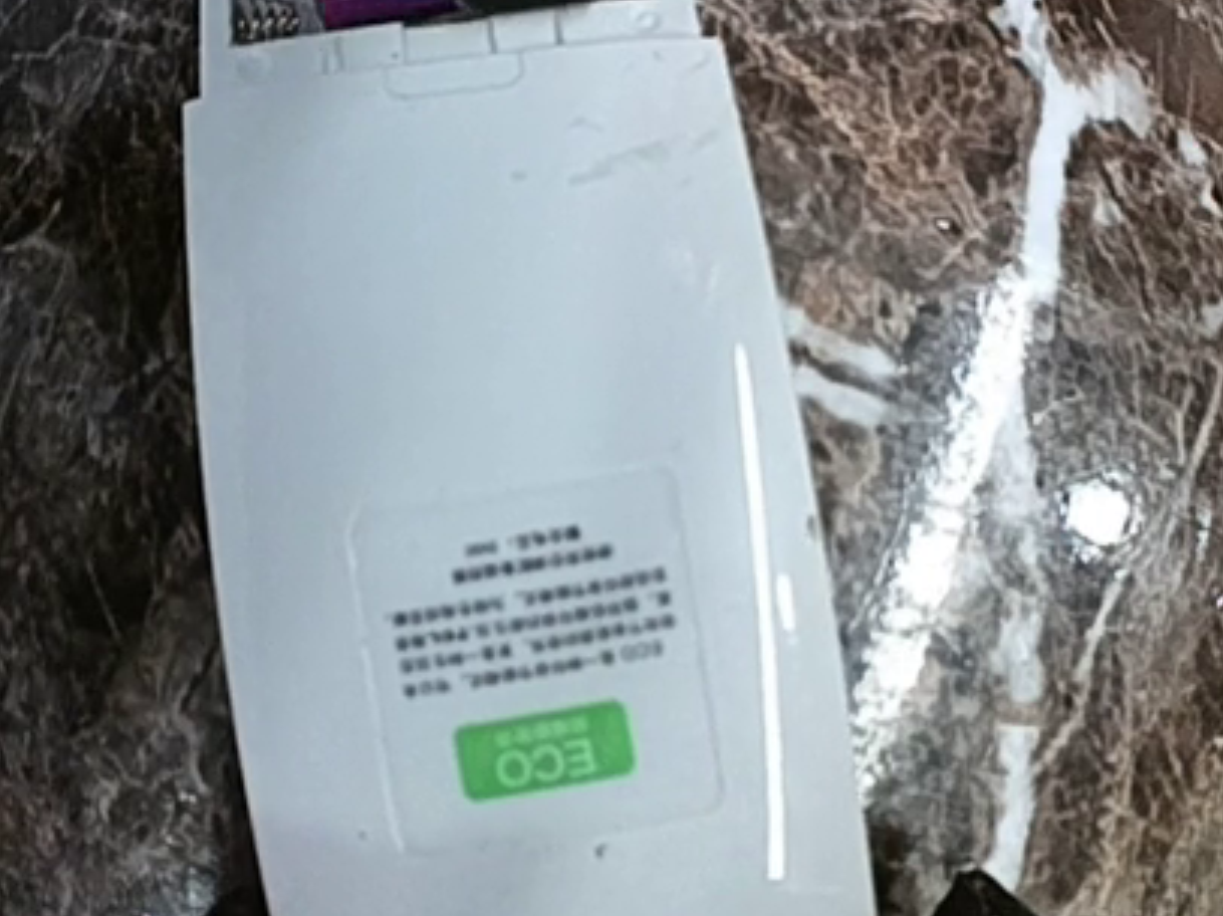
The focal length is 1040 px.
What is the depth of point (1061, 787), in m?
0.104
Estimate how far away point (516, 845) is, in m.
0.083
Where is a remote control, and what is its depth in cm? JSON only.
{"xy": [495, 510], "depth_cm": 8.8}
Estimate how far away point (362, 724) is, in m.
0.084
